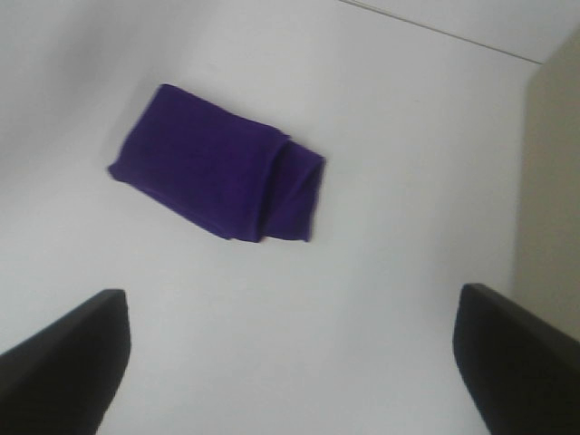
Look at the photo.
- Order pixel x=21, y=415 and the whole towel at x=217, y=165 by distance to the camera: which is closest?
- pixel x=21, y=415
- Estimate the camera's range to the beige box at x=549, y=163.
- about 408 mm
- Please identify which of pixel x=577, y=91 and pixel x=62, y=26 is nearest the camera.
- pixel x=577, y=91
